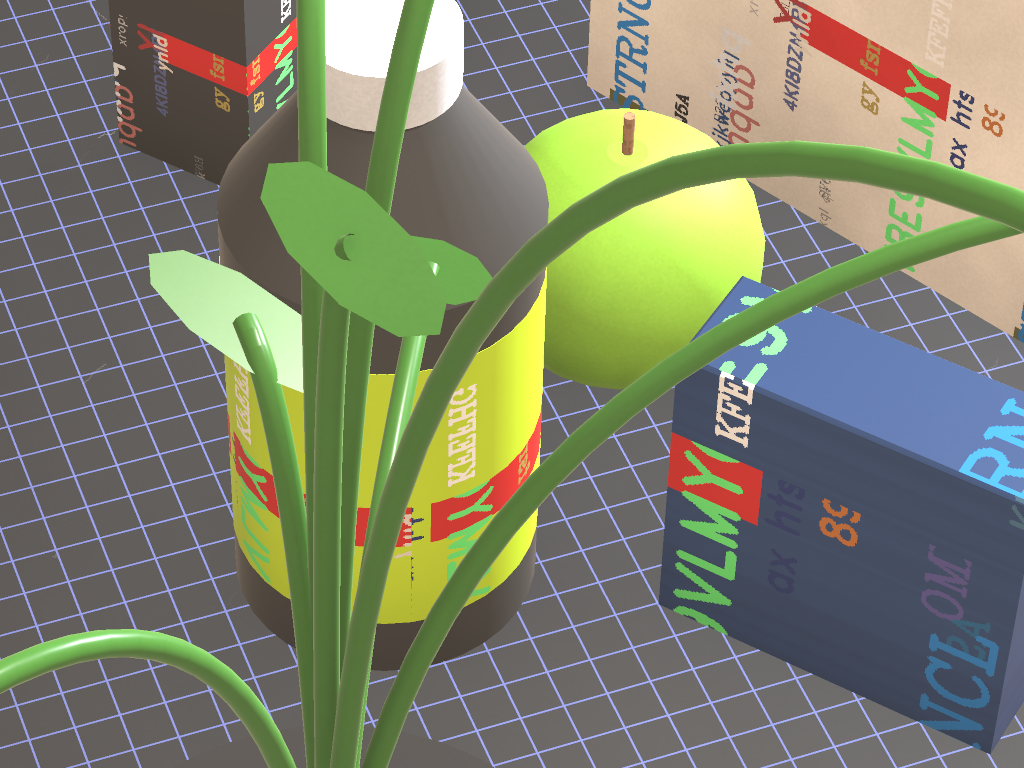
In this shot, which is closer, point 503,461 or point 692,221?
point 503,461

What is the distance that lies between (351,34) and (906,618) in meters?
0.164

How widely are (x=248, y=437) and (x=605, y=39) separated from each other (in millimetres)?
184

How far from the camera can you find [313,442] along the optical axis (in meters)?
0.517

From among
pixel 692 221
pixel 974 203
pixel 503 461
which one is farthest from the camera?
pixel 692 221

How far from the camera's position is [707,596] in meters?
0.736

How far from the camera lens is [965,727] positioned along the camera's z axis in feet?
2.359

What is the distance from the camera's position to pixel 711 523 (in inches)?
28.36

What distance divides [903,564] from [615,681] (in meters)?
0.070

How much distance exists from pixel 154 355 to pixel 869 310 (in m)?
0.162

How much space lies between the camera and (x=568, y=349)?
763 millimetres

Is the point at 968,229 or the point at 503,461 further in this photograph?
the point at 503,461

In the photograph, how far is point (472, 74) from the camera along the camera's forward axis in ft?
2.834

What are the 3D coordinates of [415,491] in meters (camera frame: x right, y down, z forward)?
(-0.019, 0.021, 0.695)

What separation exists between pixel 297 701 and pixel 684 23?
19.4cm

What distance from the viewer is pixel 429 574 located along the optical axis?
0.714 metres

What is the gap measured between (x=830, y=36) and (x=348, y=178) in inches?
6.77

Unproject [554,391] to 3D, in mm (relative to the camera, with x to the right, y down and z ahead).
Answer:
(9, 2, 790)

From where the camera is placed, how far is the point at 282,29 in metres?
0.810

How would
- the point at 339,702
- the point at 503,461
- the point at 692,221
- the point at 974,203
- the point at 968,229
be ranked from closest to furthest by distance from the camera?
1. the point at 974,203
2. the point at 968,229
3. the point at 339,702
4. the point at 503,461
5. the point at 692,221

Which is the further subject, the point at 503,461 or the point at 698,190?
the point at 698,190

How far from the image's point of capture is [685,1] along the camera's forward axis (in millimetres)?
817

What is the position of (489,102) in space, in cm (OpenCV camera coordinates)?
(-0.5, -6.8, 85.7)
